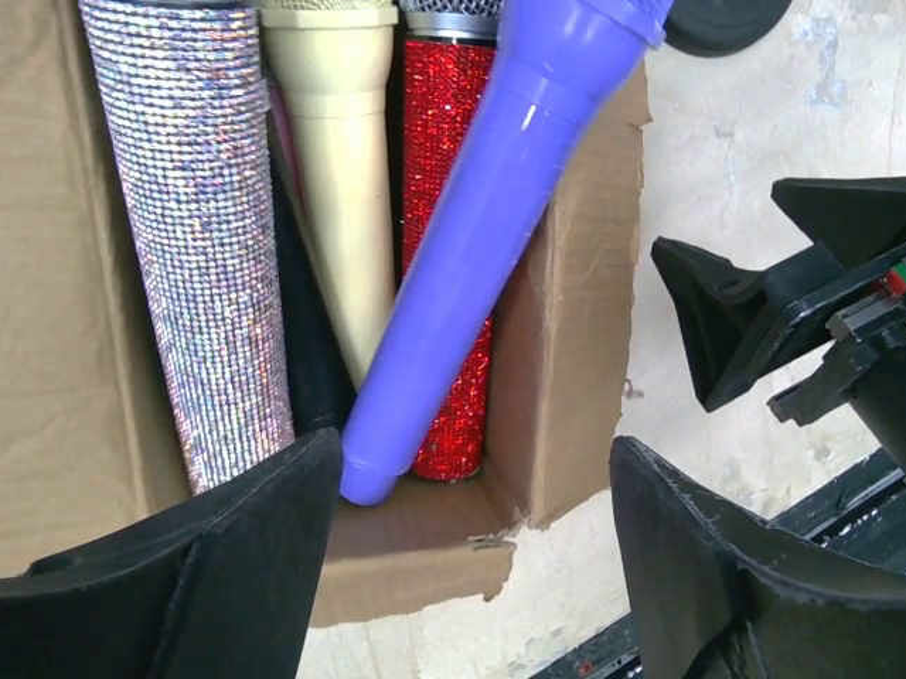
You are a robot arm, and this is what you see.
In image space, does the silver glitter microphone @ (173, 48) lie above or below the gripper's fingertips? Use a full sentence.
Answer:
In the picture, the silver glitter microphone @ (173, 48) is above the gripper's fingertips.
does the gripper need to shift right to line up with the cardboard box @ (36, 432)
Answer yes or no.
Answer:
no
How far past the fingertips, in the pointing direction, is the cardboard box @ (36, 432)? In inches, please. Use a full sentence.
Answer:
The gripper's remaining advance to be level with the cardboard box @ (36, 432) is 0.8 inches.
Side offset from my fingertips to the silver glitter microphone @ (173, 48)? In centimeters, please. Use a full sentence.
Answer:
Laterally, the silver glitter microphone @ (173, 48) lies away from the gripper tips by 8.1 centimeters to the left.
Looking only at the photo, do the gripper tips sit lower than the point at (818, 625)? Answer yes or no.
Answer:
No.
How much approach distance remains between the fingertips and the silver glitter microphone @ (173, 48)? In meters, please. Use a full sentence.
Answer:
The forward offset of the silver glitter microphone @ (173, 48) from the gripper's fingertips along the approach axis is 0.086 meters.
